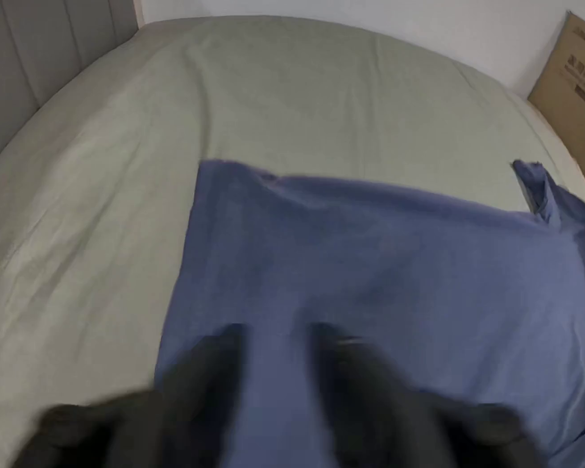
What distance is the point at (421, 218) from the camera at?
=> 22.0 cm or so.
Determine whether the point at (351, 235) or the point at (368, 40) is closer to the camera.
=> Going with the point at (351, 235).
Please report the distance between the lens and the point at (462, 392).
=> The camera is 14.6 cm from the point at (462, 392).
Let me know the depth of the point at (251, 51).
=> Looks like 38.0 cm.
